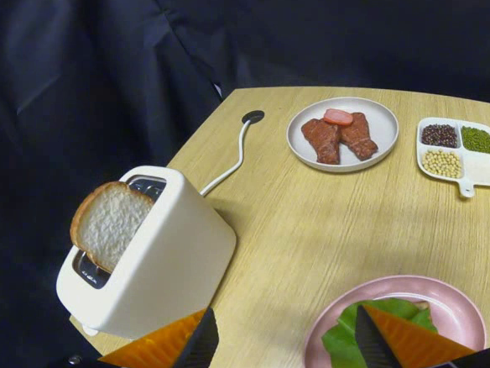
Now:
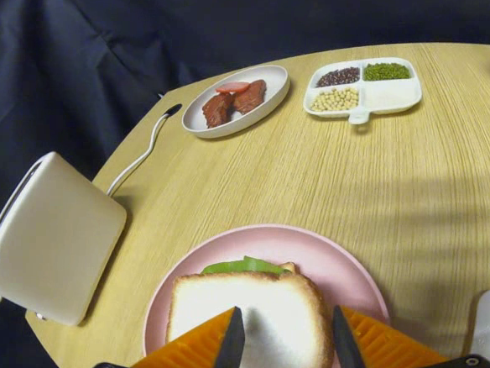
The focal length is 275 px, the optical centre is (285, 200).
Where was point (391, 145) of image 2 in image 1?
[483, 215]
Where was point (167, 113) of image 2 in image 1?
[248, 119]
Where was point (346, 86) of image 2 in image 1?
[449, 150]
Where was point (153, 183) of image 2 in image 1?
[257, 203]
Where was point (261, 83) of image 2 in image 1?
[362, 117]
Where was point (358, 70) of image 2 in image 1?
[456, 131]
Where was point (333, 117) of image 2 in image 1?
[442, 180]
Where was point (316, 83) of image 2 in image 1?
[422, 137]
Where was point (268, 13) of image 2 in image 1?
[362, 37]
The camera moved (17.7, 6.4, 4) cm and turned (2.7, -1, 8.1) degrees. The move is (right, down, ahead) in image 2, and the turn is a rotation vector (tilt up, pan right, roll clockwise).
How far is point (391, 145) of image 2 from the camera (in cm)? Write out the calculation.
Same point in image 1: (483, 215)
Lens distortion: too large to triangulate
Depth ~ 27.0 cm
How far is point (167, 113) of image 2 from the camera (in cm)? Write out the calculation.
Same point in image 1: (248, 119)
Lens distortion: too large to triangulate
Depth ~ 57.0 cm
